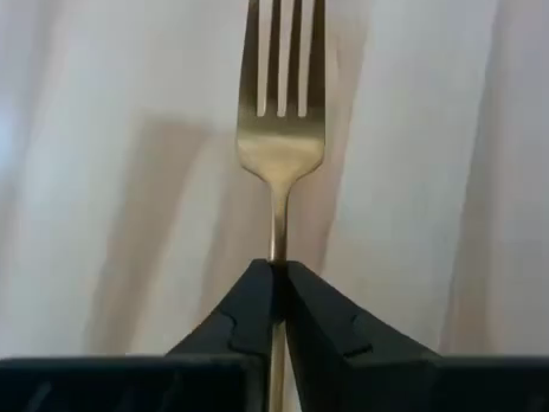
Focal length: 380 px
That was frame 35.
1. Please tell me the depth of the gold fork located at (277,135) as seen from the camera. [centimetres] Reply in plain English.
Maybe 10.9cm.
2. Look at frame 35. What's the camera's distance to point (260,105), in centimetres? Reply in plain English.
About 11.2cm.
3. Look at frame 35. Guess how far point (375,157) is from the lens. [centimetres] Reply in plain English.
That's 14.5cm.
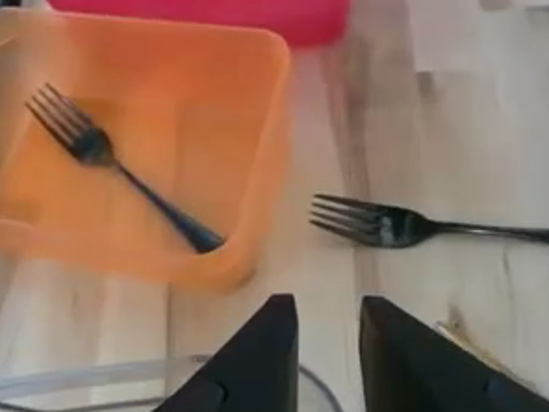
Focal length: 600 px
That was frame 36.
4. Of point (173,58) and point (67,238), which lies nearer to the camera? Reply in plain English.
It's point (67,238).
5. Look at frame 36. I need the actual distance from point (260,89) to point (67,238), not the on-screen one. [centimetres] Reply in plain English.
Somewhere around 13.5cm.
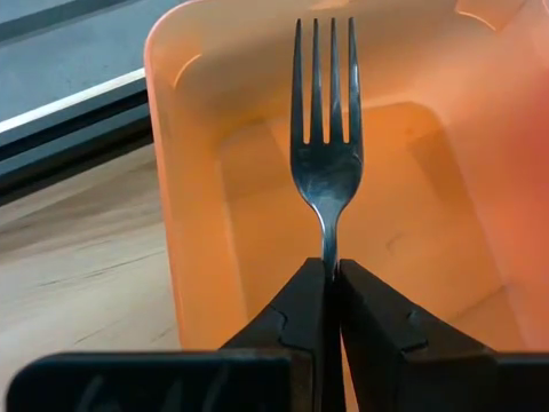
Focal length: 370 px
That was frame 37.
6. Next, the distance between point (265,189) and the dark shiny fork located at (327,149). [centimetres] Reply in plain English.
My estimate is 6.3cm.
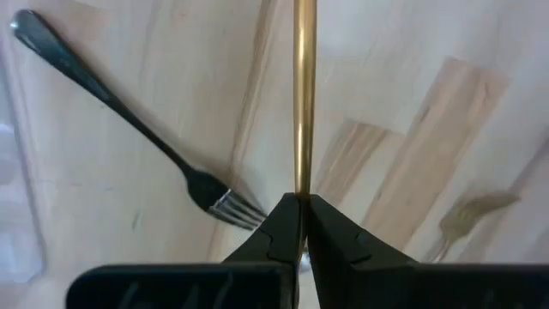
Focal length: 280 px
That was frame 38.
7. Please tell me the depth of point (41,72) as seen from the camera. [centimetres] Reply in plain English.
The depth is 15.0cm.
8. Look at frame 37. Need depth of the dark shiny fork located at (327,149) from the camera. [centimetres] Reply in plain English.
10.6cm.
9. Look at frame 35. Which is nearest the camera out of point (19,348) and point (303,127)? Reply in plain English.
The closer one is point (303,127).
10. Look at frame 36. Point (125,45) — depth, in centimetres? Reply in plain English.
It's roughly 33.9cm from the lens.
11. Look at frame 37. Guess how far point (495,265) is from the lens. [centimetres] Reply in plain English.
Maybe 15.1cm.
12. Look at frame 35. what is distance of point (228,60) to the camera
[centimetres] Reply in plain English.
Somewhere near 15.4cm.
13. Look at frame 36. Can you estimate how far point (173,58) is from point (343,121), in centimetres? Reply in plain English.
About 10.3cm, straight-line.
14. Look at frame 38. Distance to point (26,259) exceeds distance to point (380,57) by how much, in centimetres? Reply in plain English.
Just about 5.1cm.
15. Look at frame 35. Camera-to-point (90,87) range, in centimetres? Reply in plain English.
15.9cm.
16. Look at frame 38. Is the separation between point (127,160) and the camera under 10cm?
No
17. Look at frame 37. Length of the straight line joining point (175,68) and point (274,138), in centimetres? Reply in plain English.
Roughly 6.1cm in a straight line.
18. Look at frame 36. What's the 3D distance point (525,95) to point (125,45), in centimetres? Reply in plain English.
Just about 22.8cm.
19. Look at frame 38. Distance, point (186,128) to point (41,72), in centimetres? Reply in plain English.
Around 8.1cm.
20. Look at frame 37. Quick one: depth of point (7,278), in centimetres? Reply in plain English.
About 15.8cm from the camera.
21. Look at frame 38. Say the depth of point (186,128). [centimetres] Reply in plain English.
Maybe 16.5cm.
